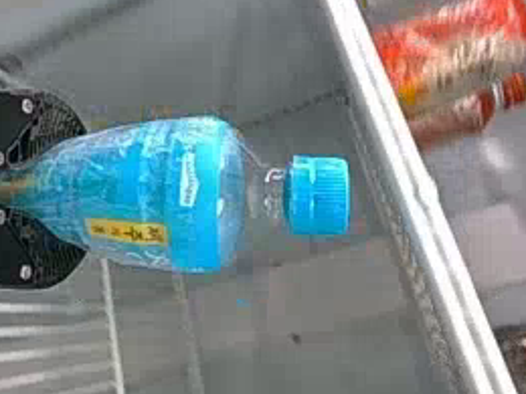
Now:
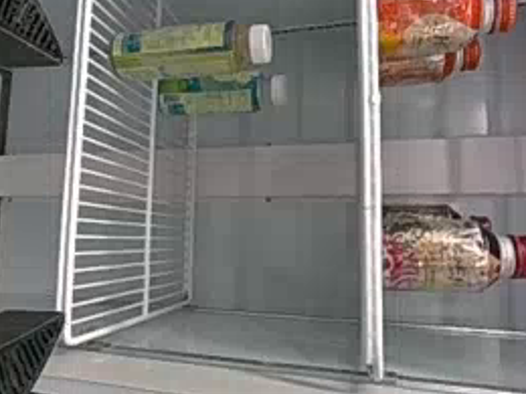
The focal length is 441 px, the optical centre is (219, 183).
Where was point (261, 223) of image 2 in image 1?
[296, 375]
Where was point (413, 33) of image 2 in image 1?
[436, 72]
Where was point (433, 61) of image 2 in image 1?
[464, 106]
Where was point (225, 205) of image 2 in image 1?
[241, 359]
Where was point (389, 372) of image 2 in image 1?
out of view
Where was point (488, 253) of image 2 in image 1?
out of view
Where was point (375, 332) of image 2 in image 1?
out of view
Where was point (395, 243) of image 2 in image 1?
out of view
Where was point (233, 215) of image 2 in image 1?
[255, 371]
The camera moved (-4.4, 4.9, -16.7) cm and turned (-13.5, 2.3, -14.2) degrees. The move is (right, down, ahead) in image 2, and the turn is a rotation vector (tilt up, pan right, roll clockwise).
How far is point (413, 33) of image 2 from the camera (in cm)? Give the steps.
Match in image 1: (436, 72)
Lens distortion: small
With the camera's turn undone = (436, 72) rotated by (13.5, -2.3, 14.2) degrees = (465, 18)
Parallax in x = 465 - 413 = 52 px
Pixels from centre = 465 - 219 = 246 px
Depth = (focal length * move right - pixels from centre * move ahead) / parallax = (441 * (-4.4) - 246 * (-16.7)) / 52 = (-1940.4 - (-4108.2)) / 52 = 2167.8 / 52 = 41.7 cm
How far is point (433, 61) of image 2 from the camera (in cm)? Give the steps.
Match in image 1: (464, 106)
Lens distortion: small
With the camera's turn undone = (464, 106) rotated by (13.5, -2.3, 14.2) degrees = (479, 61)
Parallax in x = 479 - 433 = 46 px
Pixels from centre = 479 - 219 = 260 px
Depth = (focal length * move right - pixels from centre * move ahead) / parallax = (441 * (-4.4) - 260 * (-16.7)) / 46 = (-1940.4 - (-4342)) / 46 = 2401.6 / 46 = 52.2 cm
